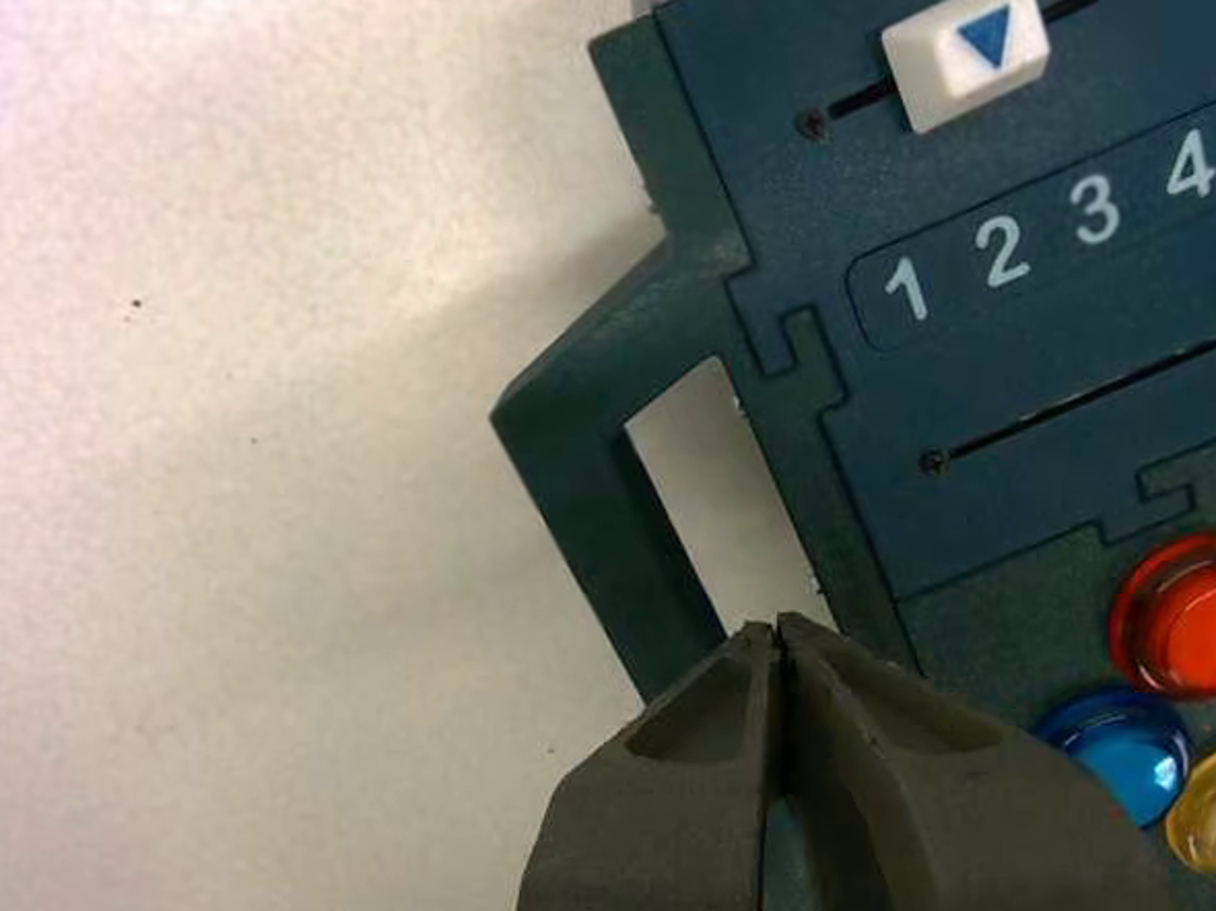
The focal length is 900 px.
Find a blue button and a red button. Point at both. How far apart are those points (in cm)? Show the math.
Blue button: at (1116, 730), depth ≈ 16.1 cm
Red button: at (1202, 606), depth ≈ 15.0 cm
Difference across the image ≈ 2.6 cm
Depth difference = 16.1 - 15.0 = 1.1 cm
Distance = √(difference across the image² + depth difference²) = √(2.6² + 1.1²) = 2.8 cm
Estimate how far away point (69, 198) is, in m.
0.20
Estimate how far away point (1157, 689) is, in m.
0.16
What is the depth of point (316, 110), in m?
0.20
